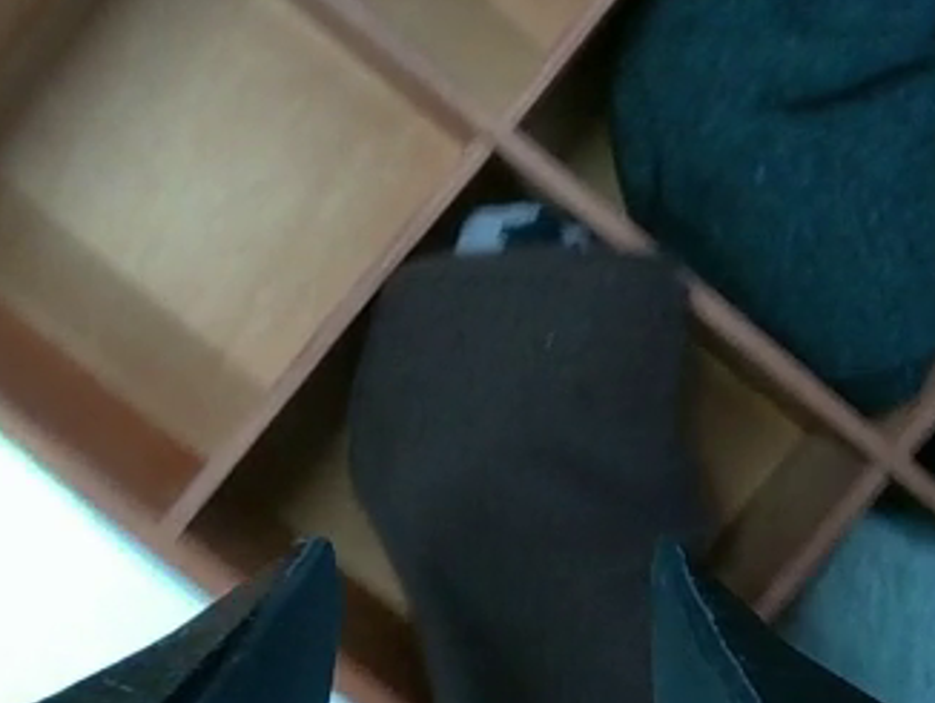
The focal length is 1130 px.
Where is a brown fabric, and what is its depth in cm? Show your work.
Pixel: (517, 423)
Edge pixels: (380, 533), (703, 505)
Size in the image = √((703 − 380)² + (533 − 505)²) = 324 px
Actual size ≈ 5.2 cm
Distance = focal length × actual size ÷ size in the image = 1130 × 5.2 ÷ 324 = 18.1 cm
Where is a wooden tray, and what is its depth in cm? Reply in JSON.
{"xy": [121, 159], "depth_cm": 21.5}
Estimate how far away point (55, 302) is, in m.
0.218
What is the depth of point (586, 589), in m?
0.178
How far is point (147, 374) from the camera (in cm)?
22.1
